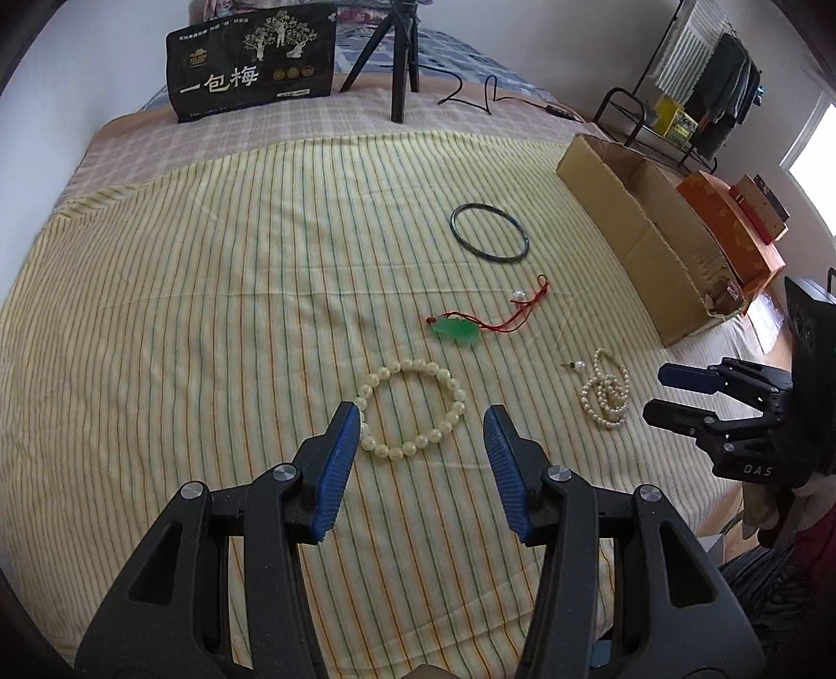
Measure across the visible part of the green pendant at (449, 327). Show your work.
Physical span ~ 3.1 cm
Edges: (432, 323), (479, 336)
Span in pixels = sqrt((479 - 432)**2 + (336 - 323)**2) = 49 px
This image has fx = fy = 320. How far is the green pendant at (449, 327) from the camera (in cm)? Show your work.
Distance = focal length * physical span / span in pixels = 320 * 3.1 / 49 = 20.2 cm
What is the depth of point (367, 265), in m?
0.212
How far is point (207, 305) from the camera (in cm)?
17.1
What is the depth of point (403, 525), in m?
0.141
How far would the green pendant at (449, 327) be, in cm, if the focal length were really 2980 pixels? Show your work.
Distance = focal length * physical span / span in pixels = 2980 * 3.1 / 49 = 188.5 cm
